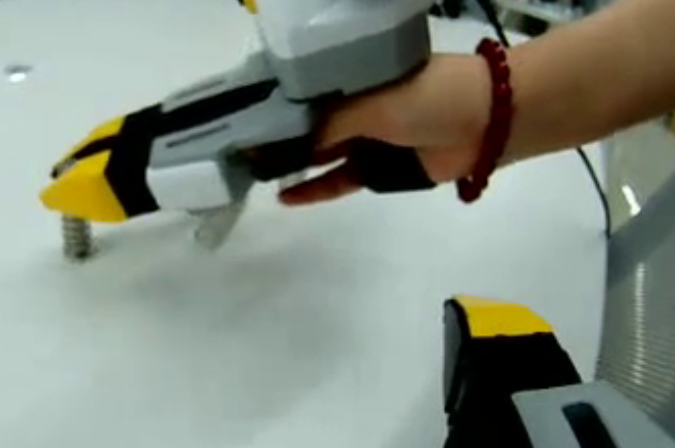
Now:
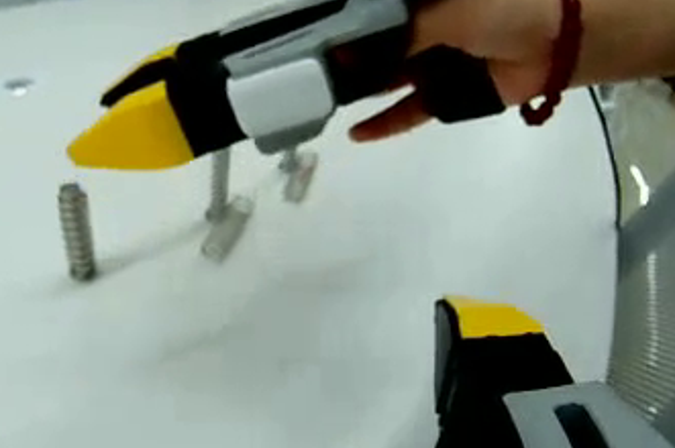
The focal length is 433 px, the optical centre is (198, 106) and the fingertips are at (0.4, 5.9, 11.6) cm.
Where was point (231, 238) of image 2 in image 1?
[224, 227]
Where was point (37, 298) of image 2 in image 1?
[30, 275]
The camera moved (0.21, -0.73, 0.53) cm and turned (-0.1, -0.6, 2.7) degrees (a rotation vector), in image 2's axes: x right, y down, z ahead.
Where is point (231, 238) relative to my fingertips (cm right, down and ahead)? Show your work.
Same point in image 1: (224, 227)
Lens distortion: too large to triangulate
Depth ≈ 25.1 cm
Right of the camera ≈ 1.9 cm
Down from the camera ≈ 7.9 cm
Offset = (right, down, depth) - fingertips = (1.9, 7.9, 25.1) - (0.4, 5.9, 11.6) = (1.5, 2.0, 13.5) cm
Between the fingers? no
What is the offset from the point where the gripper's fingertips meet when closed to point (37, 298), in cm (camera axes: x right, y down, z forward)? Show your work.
Same point in image 1: (30, 275)
Lens distortion: too large to triangulate
Depth ≈ 20.3 cm
Right of the camera ≈ -8.6 cm
Down from the camera ≈ 10.2 cm
Offset = (right, down, depth) - fingertips = (-8.6, 10.2, 20.3) - (0.4, 5.9, 11.6) = (-9.0, 4.3, 8.7) cm
Between the fingers? no
